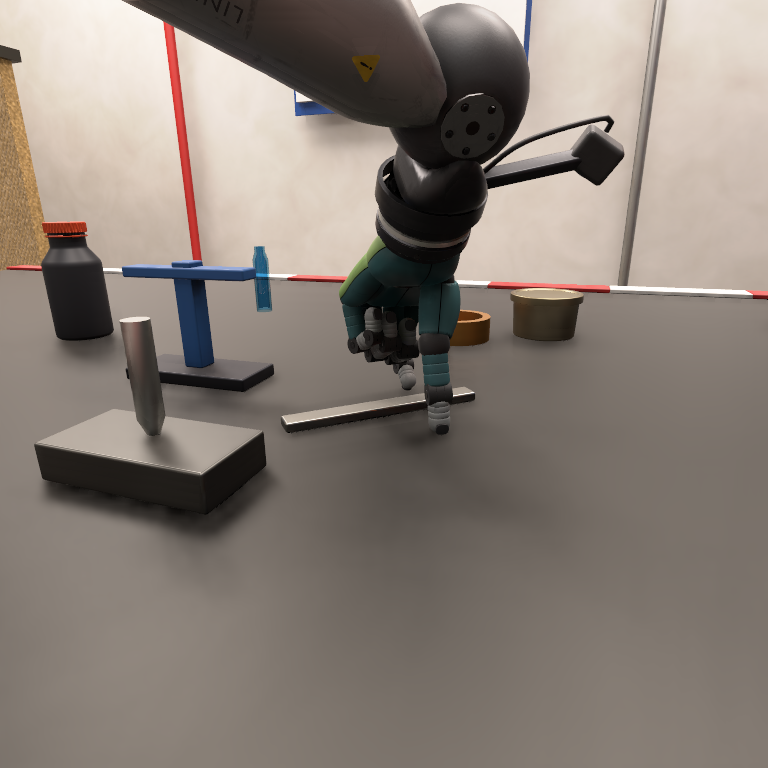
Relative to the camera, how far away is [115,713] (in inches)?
6.59

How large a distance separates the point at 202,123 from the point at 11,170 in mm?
1449

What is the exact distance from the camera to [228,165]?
13.200ft

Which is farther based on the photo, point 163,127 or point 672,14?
point 163,127

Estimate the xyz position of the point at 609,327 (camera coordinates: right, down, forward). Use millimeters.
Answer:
(300, -75, 692)

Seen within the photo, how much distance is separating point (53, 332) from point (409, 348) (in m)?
0.554

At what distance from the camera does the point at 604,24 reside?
2967 millimetres

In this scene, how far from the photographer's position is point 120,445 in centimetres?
30.0

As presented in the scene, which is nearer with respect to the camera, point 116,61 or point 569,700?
point 569,700

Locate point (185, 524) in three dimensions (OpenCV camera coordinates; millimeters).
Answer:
(-102, 72, 268)

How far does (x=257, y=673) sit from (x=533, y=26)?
377.1 cm

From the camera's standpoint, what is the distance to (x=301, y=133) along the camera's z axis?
3.753 m

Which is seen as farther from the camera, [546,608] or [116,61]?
[116,61]

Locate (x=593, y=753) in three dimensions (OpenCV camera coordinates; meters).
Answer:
(0.062, 0.109, 0.154)

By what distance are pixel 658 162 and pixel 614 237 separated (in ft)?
1.538

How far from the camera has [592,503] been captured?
28.3 cm

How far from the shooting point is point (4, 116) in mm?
2924

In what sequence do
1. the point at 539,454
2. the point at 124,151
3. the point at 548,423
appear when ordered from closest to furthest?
1. the point at 539,454
2. the point at 548,423
3. the point at 124,151

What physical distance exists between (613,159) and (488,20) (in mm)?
117

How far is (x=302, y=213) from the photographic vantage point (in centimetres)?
393.8

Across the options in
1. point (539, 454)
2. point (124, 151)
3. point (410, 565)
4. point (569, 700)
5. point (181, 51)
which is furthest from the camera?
point (124, 151)

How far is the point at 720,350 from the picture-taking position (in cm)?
57.7

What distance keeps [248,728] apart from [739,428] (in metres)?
0.374
